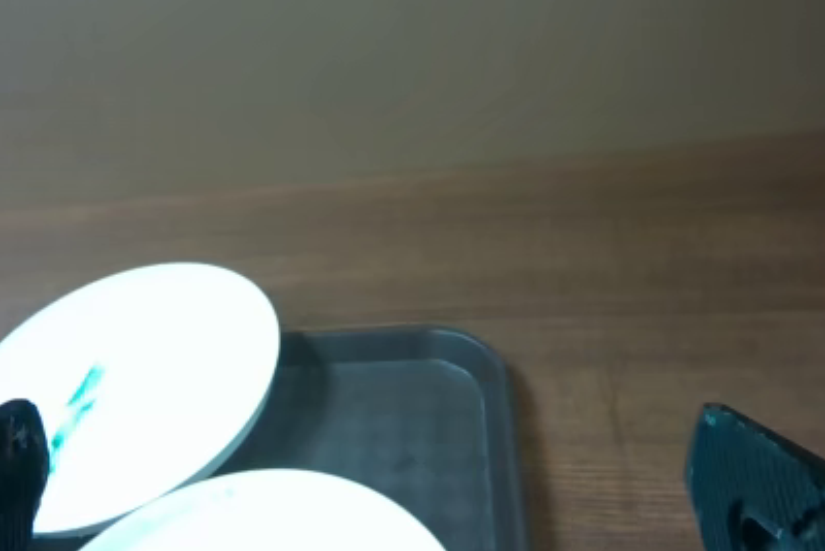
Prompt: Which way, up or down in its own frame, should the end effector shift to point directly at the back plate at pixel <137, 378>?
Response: Down

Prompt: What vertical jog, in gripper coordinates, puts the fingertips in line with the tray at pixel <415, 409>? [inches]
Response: Down 7.1 inches

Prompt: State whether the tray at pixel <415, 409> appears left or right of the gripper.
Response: Right

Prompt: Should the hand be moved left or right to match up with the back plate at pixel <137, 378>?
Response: Left

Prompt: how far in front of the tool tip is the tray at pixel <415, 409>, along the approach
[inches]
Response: 7.9 inches

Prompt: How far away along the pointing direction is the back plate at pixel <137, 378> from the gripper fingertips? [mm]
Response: 237 millimeters

